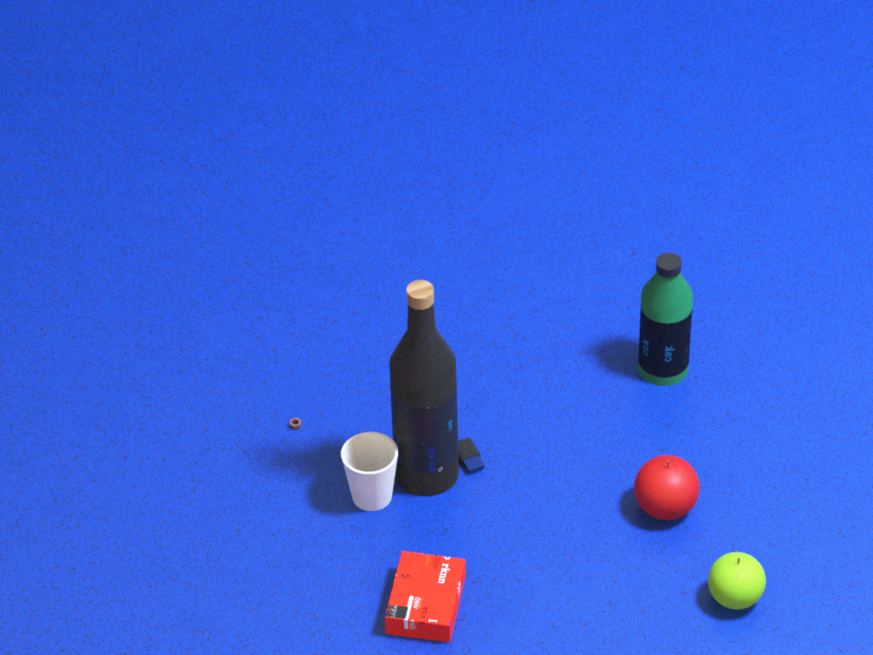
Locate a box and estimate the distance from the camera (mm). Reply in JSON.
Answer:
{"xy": [425, 596], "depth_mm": 3086}

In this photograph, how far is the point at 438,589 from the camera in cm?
309.2

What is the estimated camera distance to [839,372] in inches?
132.36

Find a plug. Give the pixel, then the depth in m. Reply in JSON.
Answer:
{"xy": [469, 455], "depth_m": 3.261}

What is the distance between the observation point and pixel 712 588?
308.1 cm

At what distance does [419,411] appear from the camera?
3131 millimetres

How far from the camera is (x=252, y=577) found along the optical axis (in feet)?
10.337

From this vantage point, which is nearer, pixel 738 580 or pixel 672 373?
pixel 738 580

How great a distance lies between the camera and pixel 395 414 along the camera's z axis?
3162 millimetres

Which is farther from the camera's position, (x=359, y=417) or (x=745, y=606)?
(x=359, y=417)

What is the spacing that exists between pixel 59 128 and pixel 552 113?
2.182 feet

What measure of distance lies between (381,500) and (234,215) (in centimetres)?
55.1

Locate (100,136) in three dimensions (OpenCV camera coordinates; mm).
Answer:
(-451, -256, 3703)

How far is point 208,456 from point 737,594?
66.0 centimetres

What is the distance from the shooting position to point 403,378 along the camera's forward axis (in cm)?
310.5

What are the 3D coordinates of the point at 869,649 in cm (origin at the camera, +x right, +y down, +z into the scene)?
(48.0, 35.7, 305.8)

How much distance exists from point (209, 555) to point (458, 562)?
0.959ft

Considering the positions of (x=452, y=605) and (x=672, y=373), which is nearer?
(x=452, y=605)

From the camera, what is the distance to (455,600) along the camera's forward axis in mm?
3081
